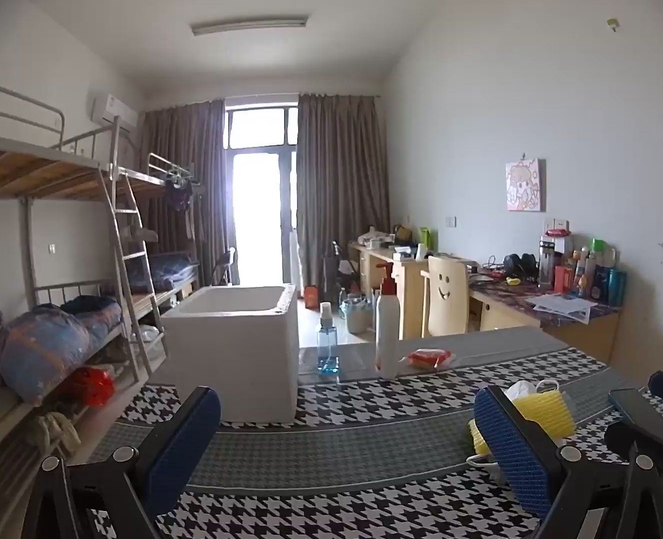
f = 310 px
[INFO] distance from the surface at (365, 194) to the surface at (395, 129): 93.2 centimeters
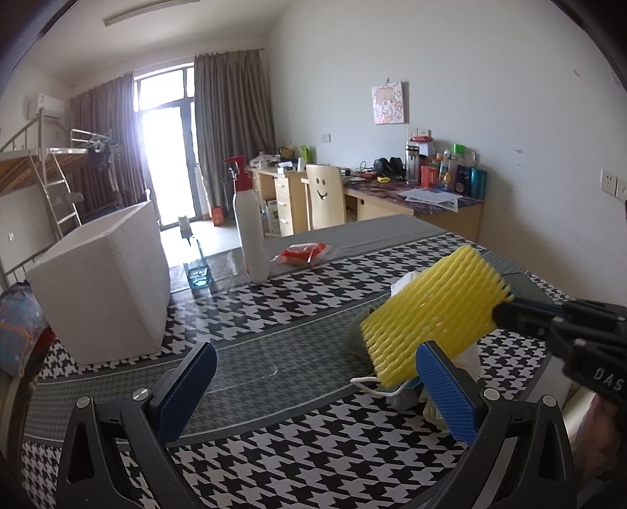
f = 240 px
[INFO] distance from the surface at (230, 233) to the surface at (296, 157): 124.7 centimeters
